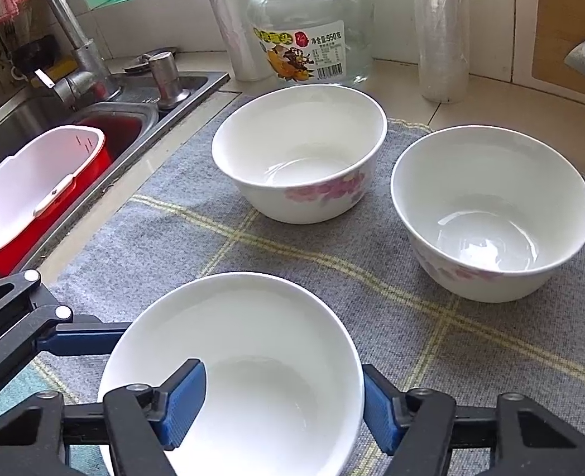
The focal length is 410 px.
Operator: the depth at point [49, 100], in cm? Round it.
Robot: That's 76 centimetres.
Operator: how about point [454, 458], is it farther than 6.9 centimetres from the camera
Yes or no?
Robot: yes
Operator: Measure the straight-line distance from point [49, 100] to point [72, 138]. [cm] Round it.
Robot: About 42 centimetres, straight-line.
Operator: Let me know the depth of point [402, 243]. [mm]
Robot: 246 millimetres, roughly.
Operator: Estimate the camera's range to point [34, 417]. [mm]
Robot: Roughly 74 millimetres.
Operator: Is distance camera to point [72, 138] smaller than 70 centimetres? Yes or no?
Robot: yes
